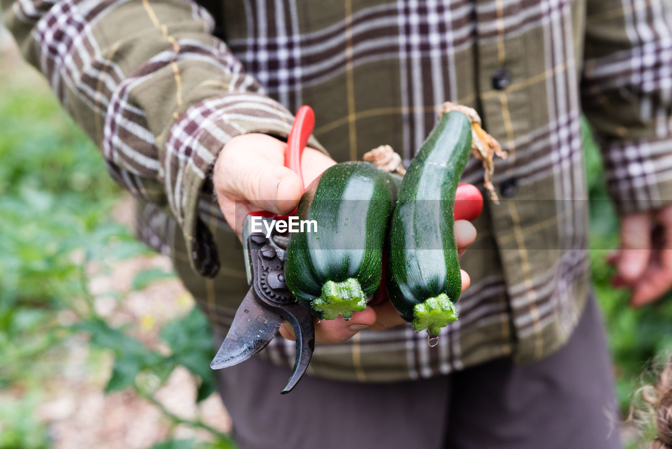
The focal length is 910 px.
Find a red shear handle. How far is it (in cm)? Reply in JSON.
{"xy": [299, 139], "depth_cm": 58.5}
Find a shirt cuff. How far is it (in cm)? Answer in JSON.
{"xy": [203, 155], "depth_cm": 58.3}
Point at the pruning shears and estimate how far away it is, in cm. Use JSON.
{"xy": [271, 281], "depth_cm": 54.8}
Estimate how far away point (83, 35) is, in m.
0.65
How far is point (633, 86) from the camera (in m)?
0.85
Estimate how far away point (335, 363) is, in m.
0.73
